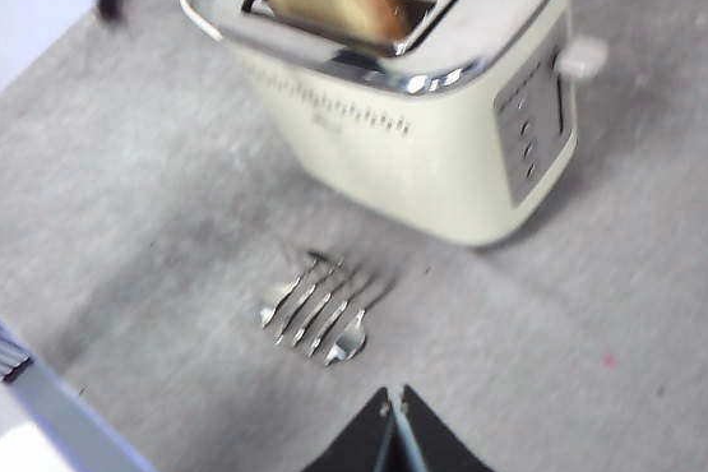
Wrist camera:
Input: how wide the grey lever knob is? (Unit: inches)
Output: 1.1
